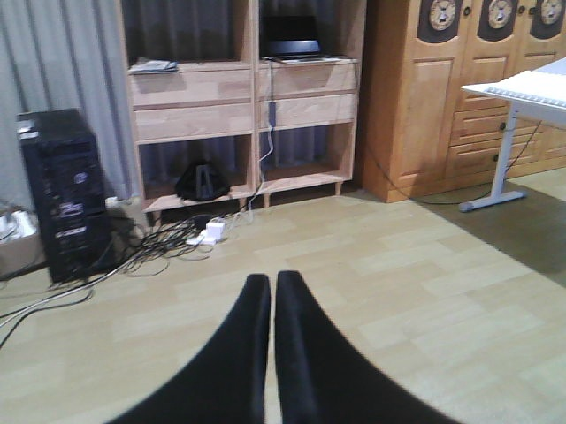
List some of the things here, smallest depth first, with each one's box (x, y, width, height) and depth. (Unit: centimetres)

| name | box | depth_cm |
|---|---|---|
| black computer tower | [18, 110, 97, 173] | 157.2 |
| white desk | [459, 58, 107, 154] | 176.6 |
| white keyboard | [485, 71, 81, 37] | 191.4 |
| stack of papers | [129, 57, 49, 17] | 191.8 |
| white power adapter | [186, 222, 39, 24] | 206.0 |
| wooden cabinet | [117, 0, 249, 212] | 206.1 |
| gray curtain | [0, 0, 138, 207] | 210.9 |
| black bag | [175, 161, 56, 40] | 220.8 |
| gray curtain | [121, 0, 114, 64] | 221.3 |
| black laptop | [263, 16, 75, 47] | 226.4 |
| wooden cabinet | [356, 0, 210, 201] | 236.5 |
| gray curtain | [140, 137, 106, 49] | 243.5 |
| gray curtain | [260, 126, 67, 44] | 275.9 |

